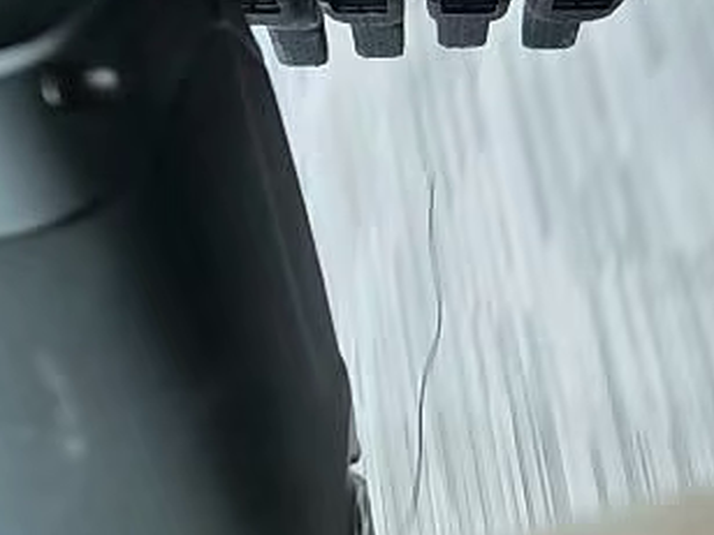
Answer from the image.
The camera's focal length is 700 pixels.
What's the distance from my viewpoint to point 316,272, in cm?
7.0 centimeters
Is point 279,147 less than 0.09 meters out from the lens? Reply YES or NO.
YES
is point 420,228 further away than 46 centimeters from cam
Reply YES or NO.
YES
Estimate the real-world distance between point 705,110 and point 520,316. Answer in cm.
40.1 centimeters
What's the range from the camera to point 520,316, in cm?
106.3 centimeters
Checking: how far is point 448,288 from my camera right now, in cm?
110.1 centimeters
